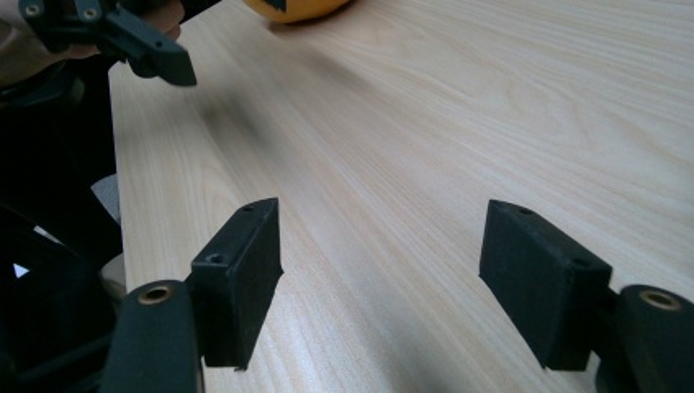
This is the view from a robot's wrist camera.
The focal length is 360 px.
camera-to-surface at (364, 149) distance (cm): 21
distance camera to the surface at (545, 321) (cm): 7
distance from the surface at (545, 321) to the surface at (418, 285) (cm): 8
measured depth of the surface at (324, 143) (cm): 23
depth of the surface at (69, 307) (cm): 28
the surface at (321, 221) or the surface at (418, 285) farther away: surface at (321, 221)
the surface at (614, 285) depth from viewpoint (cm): 12
